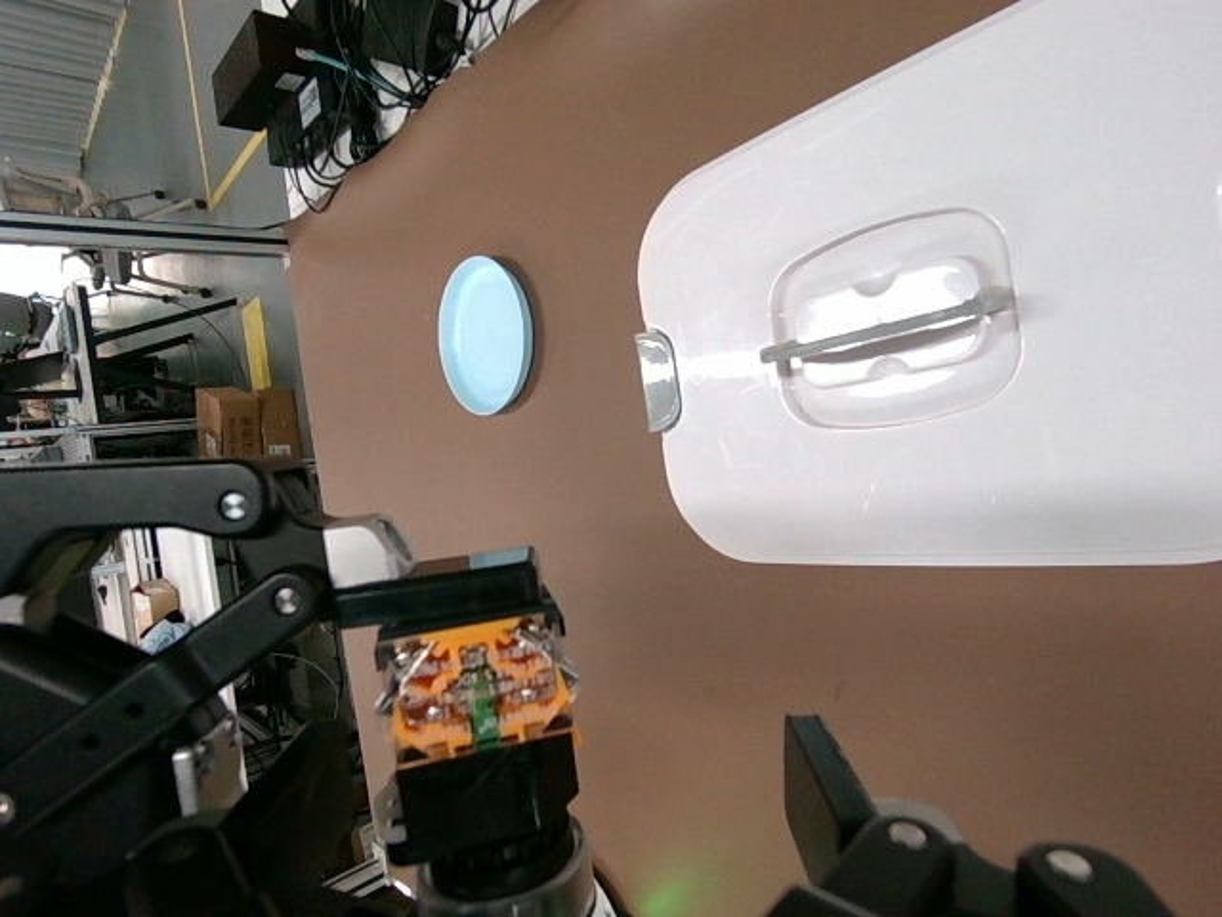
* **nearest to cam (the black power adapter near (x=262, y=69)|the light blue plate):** the light blue plate
